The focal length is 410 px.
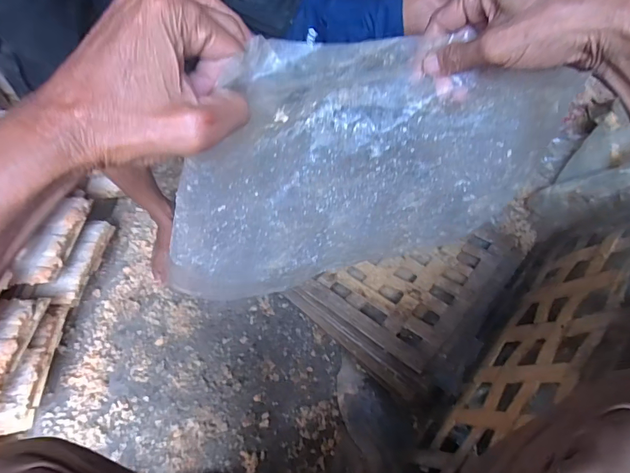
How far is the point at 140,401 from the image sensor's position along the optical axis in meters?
0.79

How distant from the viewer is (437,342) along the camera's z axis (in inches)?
26.99

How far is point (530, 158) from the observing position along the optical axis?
42.8 centimetres

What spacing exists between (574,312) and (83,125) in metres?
0.65

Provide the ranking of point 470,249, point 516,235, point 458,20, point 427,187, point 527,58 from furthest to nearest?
point 516,235 > point 470,249 > point 427,187 > point 458,20 > point 527,58

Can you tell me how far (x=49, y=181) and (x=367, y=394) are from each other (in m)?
0.64

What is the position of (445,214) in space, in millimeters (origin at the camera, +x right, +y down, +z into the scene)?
(158, -27, 492)

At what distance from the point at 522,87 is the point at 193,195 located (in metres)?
0.30

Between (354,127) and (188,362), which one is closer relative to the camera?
(354,127)

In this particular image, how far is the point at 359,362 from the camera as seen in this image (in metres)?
0.75

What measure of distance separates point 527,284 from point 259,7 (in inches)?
29.64

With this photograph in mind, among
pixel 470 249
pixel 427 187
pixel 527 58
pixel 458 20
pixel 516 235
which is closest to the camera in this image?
pixel 527 58

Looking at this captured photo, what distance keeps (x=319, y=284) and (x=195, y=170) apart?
0.51 m

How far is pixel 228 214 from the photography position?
0.36 m

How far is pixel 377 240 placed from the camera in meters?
0.51

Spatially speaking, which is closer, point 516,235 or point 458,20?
point 458,20

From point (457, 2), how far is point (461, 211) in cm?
23.5

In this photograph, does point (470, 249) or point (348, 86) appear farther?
point (470, 249)

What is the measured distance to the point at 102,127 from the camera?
0.21m

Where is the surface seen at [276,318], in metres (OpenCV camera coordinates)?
(-0.082, 0.174, 0.860)

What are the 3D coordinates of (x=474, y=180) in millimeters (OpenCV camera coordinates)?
(171, -60, 435)

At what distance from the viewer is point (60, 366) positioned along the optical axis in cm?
86.0

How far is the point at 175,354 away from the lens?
83.7 centimetres
